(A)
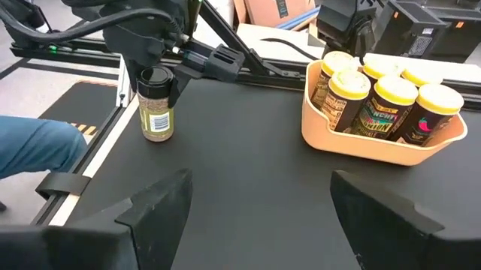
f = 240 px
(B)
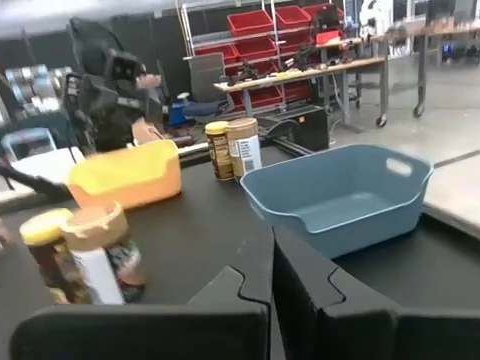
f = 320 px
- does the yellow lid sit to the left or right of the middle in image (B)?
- Left
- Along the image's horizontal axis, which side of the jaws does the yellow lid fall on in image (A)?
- Right
